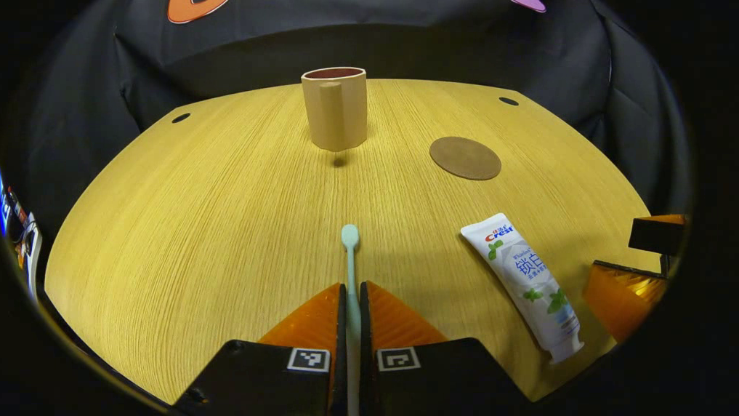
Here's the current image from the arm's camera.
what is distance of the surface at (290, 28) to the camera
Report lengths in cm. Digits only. 36.0
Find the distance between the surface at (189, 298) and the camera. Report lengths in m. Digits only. 0.131
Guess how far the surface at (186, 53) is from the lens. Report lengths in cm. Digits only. 33.6
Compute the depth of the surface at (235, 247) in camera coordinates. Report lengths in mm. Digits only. 171
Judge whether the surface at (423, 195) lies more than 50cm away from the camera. nope
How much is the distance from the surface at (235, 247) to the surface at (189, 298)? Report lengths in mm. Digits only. 68
